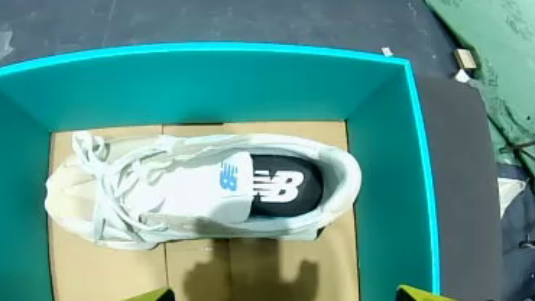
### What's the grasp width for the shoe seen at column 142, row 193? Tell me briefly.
Around 75 millimeters across.

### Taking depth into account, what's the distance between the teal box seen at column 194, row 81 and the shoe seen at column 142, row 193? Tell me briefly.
Straight line: 100 millimeters.

